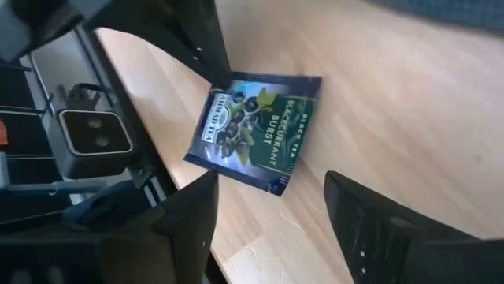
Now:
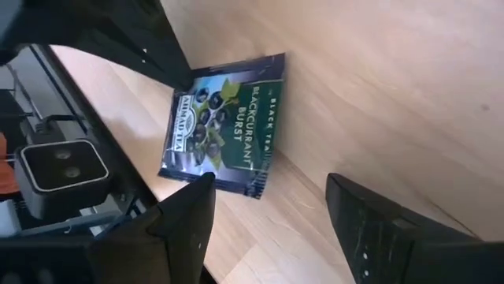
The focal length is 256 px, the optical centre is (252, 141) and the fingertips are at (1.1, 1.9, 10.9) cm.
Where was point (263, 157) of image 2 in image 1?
[287, 162]
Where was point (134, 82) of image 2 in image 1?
[171, 69]
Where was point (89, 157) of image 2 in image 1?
[117, 130]
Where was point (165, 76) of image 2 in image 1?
[211, 74]
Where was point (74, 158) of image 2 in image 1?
[104, 129]
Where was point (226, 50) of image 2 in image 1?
[268, 62]
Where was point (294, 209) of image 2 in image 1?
[305, 211]
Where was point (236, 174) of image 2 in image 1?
[260, 172]
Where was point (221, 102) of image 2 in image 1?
[256, 107]
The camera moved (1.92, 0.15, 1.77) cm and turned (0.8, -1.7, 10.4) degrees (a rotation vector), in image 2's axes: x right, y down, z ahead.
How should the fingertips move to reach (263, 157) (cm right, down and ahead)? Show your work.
In image 1: (287, 162)
Lens distortion: small
With the camera's turn undone = (287, 162) rotated by (-0.8, 1.7, -10.4) degrees = (298, 158)
Parallax in x = 298 - 263 = 35 px
Pixels from centre = 298 - 252 = 46 px
Depth = (focal length * move right - pixels from centre * move ahead) / parallax = (256 * 1.92 - 46 * 1.77) / 35 = (491.52 - 81.42) / 35 = 410.1 / 35 = 11.7 cm
Right of the camera = (x - centre x) * depth / focal length = (263 - 252) * 11.7 / 256 = 0.5 cm
Down from the camera = (y - centre y) * depth / focal length = (157 - 141) * 11.7 / 256 = 0.7 cm
From the fingertips = (right, down, depth) - fingertips = (0.5, 0.7, 11.7) - (1.1, 1.9, 10.9) = (-0.6, -1.2, 0.8) cm
Between the fingers? maybe
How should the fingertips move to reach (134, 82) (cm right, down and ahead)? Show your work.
In image 1: (171, 69)
Lens distortion: small
With the camera's turn undone = (171, 69) rotated by (-0.8, 1.7, -10.4) degrees = (168, 88)
Parallax in x = 168 - 134 = 34 px
Pixels from centre = 168 - 252 = -84 px
Depth = (focal length * move right - pixels from centre * move ahead) / parallax = (256 * 1.92 - (-84) * 1.77) / 34 = (491.52 - (-148.68)) / 34 = 640.2 / 34 = 18.8 cm
Right of the camera = (x - centre x) * depth / focal length = (134 - 252) * 18.8 / 256 = -8.7 cm
Down from the camera = (y - centre y) * depth / focal length = (82 - 141) * 18.8 / 256 = -4.3 cm
From the fingertips = (right, down, depth) - fingertips = (-8.7, -4.3, 18.8) - (1.1, 1.9, 10.9) = (-9.8, -6.2, 7.9) cm
Between the fingers? no
